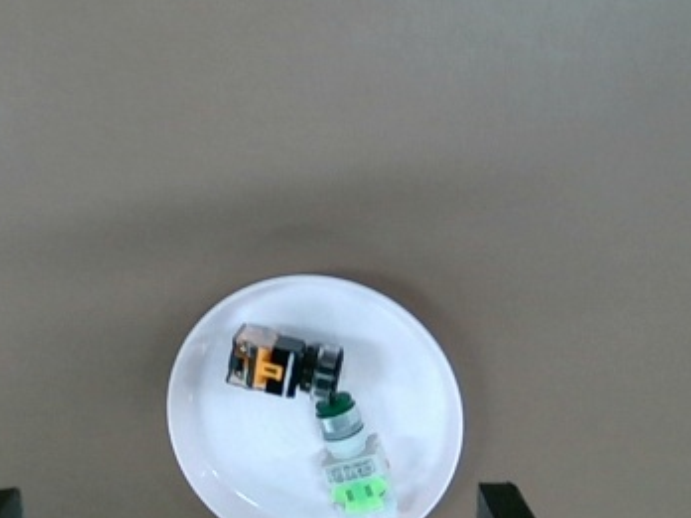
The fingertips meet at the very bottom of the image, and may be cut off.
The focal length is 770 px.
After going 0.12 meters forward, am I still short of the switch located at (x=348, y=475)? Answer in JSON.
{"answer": true}
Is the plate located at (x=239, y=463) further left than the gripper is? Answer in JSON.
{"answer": true}
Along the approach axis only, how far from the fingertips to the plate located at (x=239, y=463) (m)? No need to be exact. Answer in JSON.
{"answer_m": 0.32}
